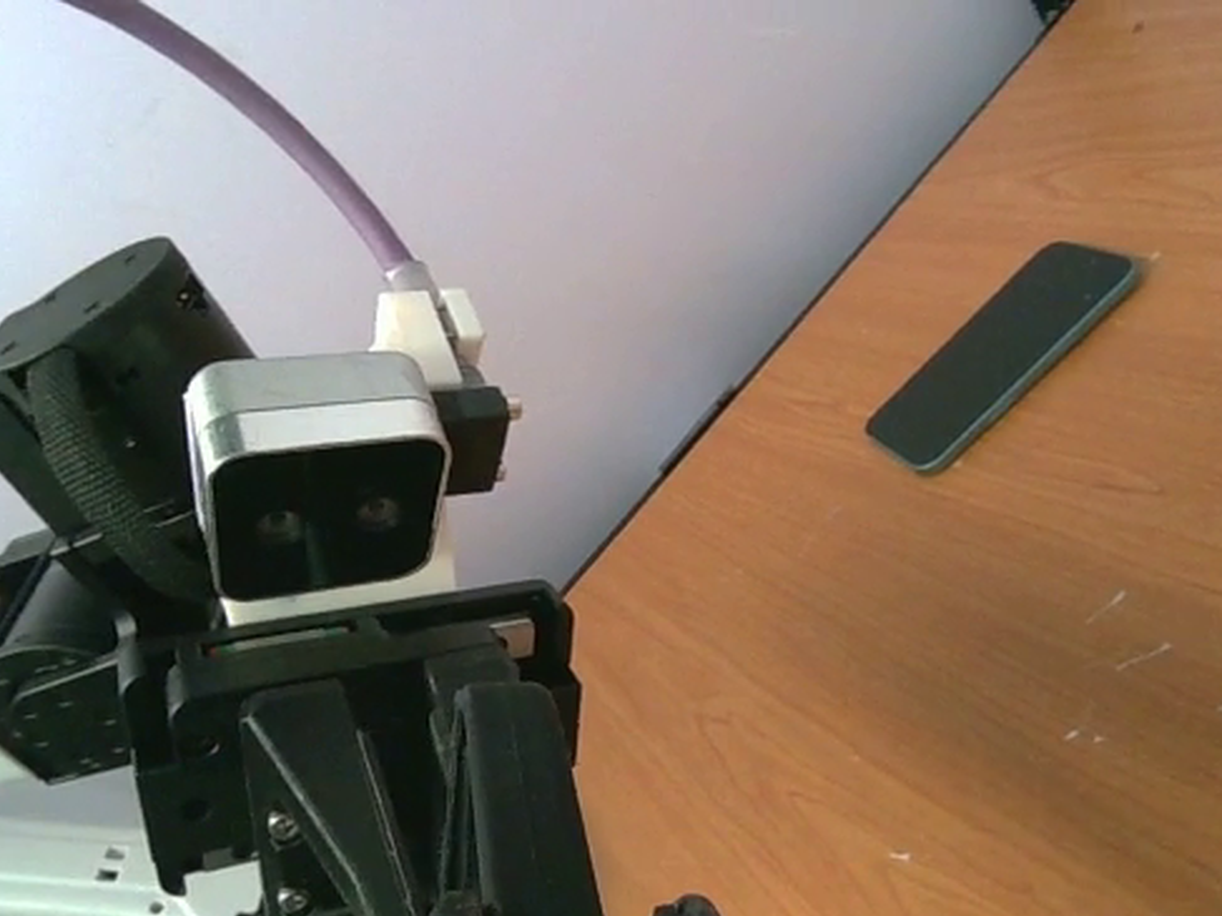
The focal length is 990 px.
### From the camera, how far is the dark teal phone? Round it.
About 52 centimetres.

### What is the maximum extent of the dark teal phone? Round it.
close to 15 centimetres

